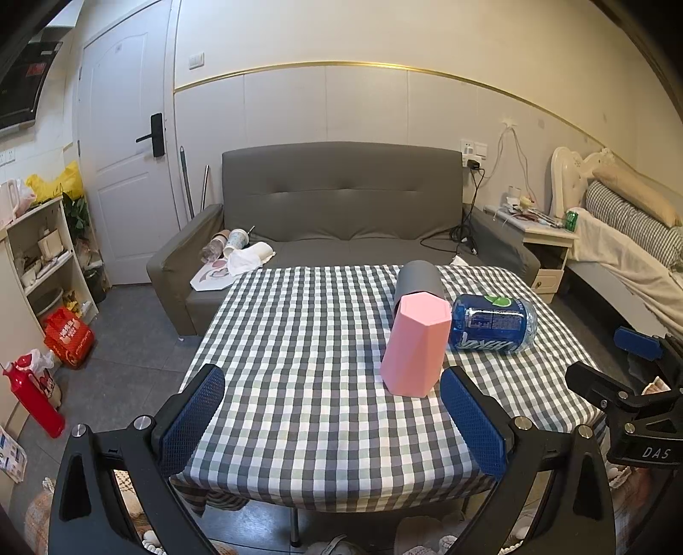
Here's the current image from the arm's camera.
Estimate depth: pixel column 339, row 73. (in m) Format: JSON
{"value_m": 0.920}
checking depth order, pixel column 234, row 174 or pixel column 312, row 407 nearer the camera? Format: JSON
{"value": "pixel column 312, row 407"}
Tell me the distance between the camera and pixel column 311, row 92. (in m) Format: JSON
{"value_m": 0.971}
How far does the camera sit from pixel column 140, row 276, in m? Format: JSON
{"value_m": 1.449}
Tell me the distance from the viewpoint to pixel column 489, row 414. (in m) Format: JSON
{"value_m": 0.070}
Pixel column 250, row 212 is how far from the camera, in m? Format: JSON
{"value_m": 1.149}
